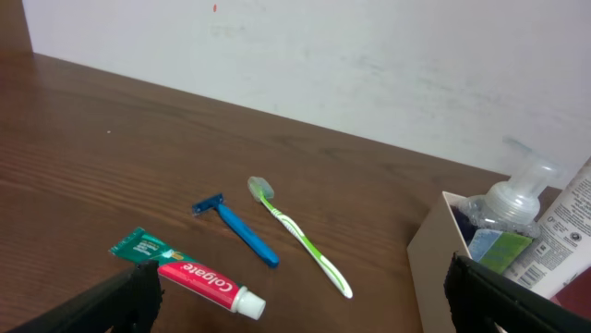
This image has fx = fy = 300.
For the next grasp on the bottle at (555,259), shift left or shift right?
right

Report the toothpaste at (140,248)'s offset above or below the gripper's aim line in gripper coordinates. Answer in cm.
11.2 cm down

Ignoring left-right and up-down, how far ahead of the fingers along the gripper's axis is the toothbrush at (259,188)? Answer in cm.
25.8 cm

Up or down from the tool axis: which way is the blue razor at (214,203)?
down

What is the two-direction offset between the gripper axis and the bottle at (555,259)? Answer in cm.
24.6 cm right, 13.1 cm down

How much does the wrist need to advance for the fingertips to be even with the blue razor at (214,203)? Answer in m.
0.220 m

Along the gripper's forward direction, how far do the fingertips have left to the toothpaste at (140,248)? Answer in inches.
5.5 in

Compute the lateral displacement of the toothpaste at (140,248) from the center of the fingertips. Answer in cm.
14.2 cm left

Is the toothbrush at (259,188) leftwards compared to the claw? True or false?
true

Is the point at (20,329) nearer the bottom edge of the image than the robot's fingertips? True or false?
true

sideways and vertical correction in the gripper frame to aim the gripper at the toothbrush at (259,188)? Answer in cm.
4.8 cm left, 11.8 cm down

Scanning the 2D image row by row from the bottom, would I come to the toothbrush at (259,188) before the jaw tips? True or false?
false

